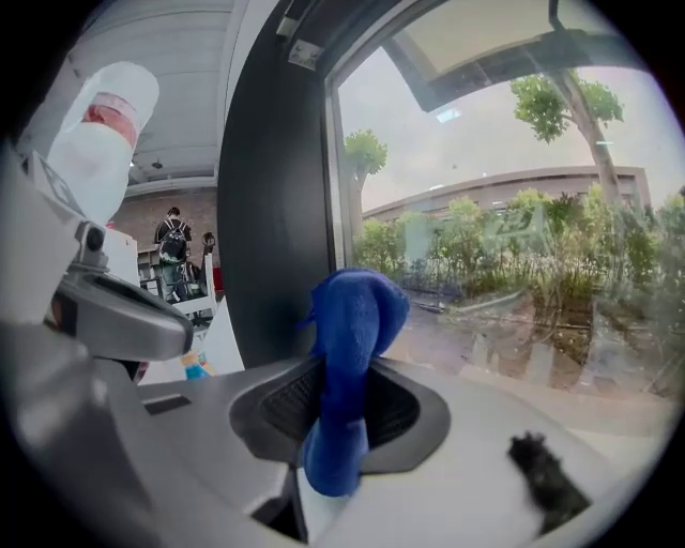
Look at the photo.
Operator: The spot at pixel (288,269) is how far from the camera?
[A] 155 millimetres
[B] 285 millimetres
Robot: [A]
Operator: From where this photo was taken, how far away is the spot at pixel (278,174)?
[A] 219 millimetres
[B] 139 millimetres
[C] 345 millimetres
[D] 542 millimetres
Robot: [B]
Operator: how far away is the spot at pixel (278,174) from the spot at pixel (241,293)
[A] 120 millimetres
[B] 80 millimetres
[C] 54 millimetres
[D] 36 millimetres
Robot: [A]
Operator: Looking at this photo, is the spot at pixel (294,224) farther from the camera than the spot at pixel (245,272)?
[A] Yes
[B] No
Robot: [A]
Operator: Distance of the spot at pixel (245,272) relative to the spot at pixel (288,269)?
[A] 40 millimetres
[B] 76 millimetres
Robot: [A]
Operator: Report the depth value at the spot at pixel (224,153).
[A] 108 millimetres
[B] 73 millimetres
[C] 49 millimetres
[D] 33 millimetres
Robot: [A]
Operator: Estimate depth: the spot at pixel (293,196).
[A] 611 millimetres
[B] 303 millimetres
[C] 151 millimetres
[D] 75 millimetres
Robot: [C]
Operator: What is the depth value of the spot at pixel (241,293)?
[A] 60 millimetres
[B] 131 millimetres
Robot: [B]
